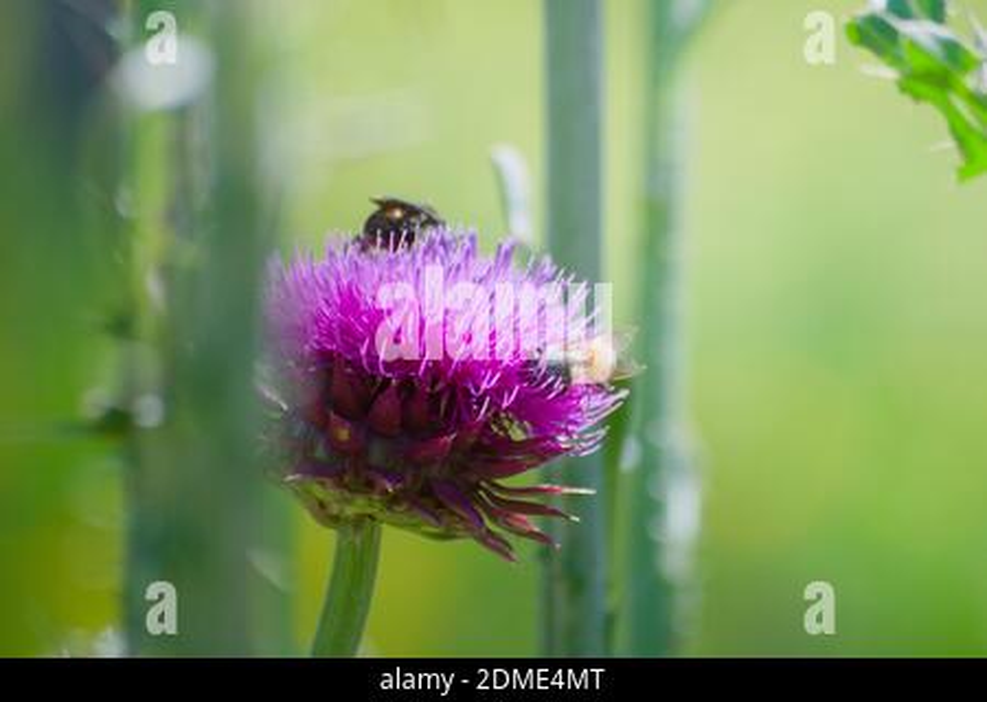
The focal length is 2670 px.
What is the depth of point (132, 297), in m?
0.421
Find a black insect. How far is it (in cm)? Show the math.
Position in the image: (398, 222)
Edges: (362, 231), (437, 213)
Span in the image = sqrt((437 - 362)^2 + (231 - 213)^2) = 77 px
Real span: about 1.1 cm
Distance from the camera = focal length * real span / span in the image = 2670 * 1.1 / 77 = 38.1 cm
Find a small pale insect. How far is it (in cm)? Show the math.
Position in the image: (593, 360)
Edges: (540, 363), (637, 363)
Span in the image = 637 - 540 = 97 px
Real span: about 1.4 cm
Distance from the camera = focal length * real span / span in the image = 2670 * 1.4 / 97 = 38.5 cm
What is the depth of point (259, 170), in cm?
32.4
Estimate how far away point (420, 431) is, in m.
0.368
